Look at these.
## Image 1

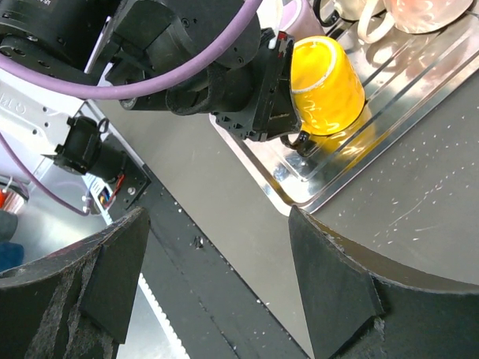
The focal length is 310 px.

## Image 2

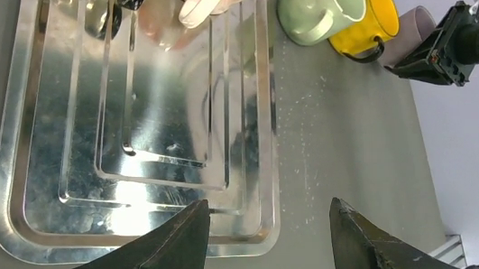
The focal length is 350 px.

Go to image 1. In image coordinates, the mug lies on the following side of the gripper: right.
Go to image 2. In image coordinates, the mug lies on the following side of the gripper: right.
